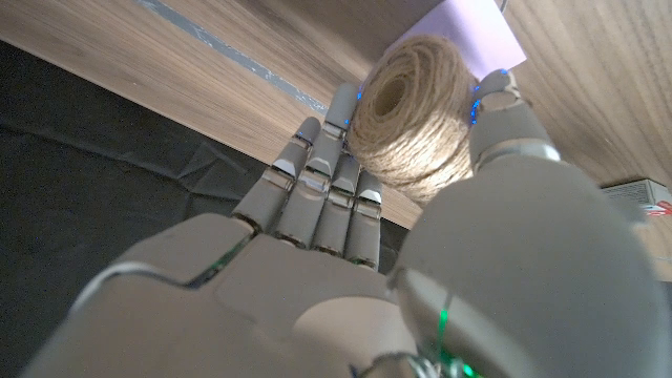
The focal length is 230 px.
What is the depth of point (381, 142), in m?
0.10
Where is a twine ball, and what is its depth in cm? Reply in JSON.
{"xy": [412, 121], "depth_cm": 9.5}
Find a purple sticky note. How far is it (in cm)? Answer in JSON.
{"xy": [465, 20], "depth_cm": 16.4}
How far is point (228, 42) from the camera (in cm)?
23.5
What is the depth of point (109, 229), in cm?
38.1
